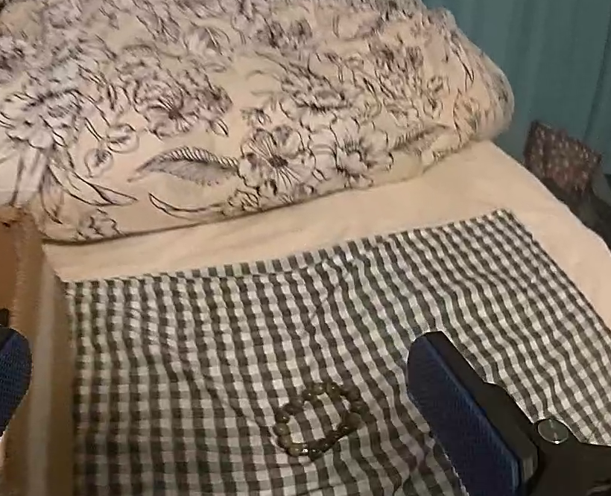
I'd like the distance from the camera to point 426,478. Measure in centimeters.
Approx. 34.6 centimeters.
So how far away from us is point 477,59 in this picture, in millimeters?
Approx. 784 millimeters.
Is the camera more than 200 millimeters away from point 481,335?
Yes.
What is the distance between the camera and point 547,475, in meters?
Approx. 0.065 meters.
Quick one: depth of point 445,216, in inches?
Approx. 24.6 inches.
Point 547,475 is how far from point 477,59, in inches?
Approx. 34.1 inches.
